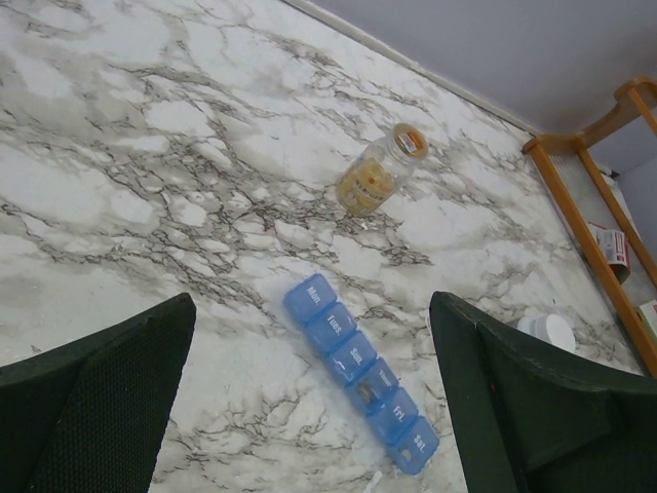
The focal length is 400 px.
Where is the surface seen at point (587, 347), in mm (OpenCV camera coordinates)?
(336, 126, 524)

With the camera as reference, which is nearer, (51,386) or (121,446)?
(51,386)

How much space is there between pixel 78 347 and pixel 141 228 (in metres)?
0.228

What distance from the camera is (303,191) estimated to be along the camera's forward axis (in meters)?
0.395

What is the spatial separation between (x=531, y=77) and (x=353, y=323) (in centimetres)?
56.2

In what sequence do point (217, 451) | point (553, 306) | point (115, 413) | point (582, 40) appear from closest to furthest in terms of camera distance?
point (115, 413) → point (217, 451) → point (553, 306) → point (582, 40)

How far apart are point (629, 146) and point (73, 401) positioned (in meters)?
0.987

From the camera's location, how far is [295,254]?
35.9 cm

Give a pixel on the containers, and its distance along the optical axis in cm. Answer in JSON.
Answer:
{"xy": [361, 373], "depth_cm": 31.5}

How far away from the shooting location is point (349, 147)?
457mm

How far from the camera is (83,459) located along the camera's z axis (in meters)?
0.081

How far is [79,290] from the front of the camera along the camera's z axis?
263 mm

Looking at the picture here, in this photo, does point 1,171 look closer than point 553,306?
Yes

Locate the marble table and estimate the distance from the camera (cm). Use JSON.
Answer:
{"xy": [124, 154], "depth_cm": 31.9}

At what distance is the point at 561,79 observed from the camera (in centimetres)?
65.1

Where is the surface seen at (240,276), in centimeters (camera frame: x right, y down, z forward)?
(-7.4, 2.0, 32.4)

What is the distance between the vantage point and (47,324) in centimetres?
24.7

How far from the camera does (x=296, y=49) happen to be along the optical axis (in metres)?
0.485

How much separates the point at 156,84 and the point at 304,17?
25.4cm

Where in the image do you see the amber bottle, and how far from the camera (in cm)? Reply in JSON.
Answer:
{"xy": [375, 178], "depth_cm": 36.9}
